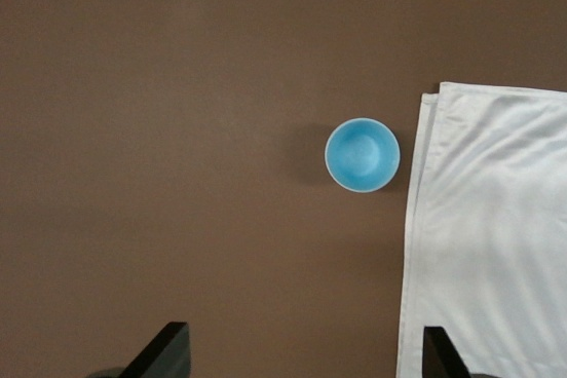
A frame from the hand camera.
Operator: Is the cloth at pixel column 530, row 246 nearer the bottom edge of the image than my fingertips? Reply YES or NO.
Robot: NO.
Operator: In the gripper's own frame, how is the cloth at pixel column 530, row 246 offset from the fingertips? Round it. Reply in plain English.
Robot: Go 0.26 m to the right, 0.03 m down and 0.33 m forward.
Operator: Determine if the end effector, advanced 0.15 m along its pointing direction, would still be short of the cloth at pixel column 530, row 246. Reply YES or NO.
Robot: YES
